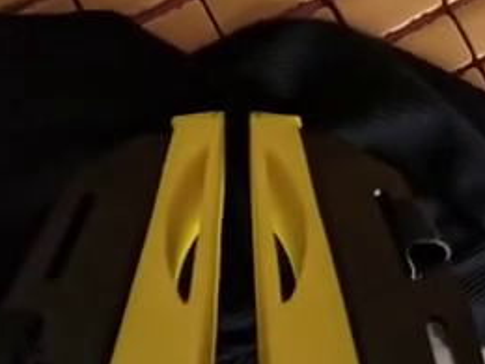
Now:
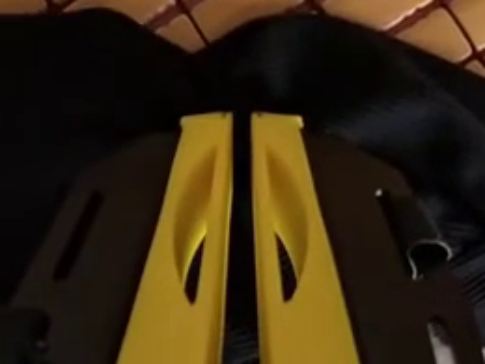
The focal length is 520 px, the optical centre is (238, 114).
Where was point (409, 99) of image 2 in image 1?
[413, 107]
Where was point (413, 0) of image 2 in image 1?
[420, 5]
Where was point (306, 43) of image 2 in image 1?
[314, 46]
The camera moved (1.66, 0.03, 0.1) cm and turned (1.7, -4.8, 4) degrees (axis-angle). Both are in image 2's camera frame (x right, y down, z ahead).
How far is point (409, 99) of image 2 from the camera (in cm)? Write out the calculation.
Match in image 1: (413, 107)
Lens distortion: too large to triangulate
Estimated depth: about 15.0 cm
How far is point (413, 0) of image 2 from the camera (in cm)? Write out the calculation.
Match in image 1: (420, 5)
Lens distortion: too large to triangulate
Estimated depth: about 16.8 cm
